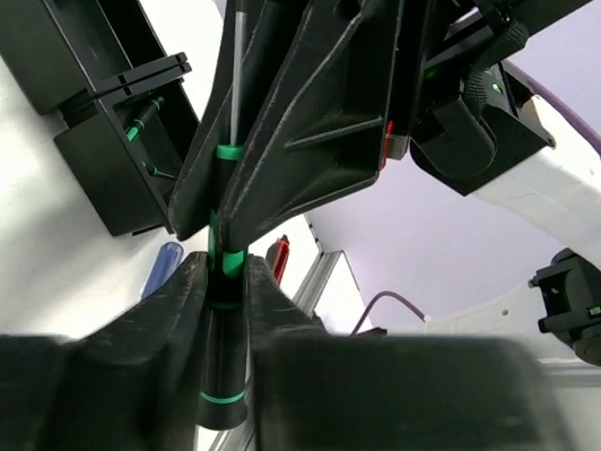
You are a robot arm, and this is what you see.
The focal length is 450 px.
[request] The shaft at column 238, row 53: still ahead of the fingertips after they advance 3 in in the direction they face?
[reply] No.
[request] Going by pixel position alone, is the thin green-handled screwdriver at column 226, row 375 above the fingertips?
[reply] No.
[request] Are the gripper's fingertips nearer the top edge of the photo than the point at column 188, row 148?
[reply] No.
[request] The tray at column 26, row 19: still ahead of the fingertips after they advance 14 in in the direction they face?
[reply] No.
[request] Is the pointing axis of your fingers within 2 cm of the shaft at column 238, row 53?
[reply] No.
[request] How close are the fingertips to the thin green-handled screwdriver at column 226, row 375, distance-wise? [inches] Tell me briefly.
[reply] Measured from the fingertips, the thin green-handled screwdriver at column 226, row 375 is 1.4 in away.
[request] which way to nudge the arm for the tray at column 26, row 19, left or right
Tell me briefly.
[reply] Relative to my fingers, the tray at column 26, row 19 is on my left.
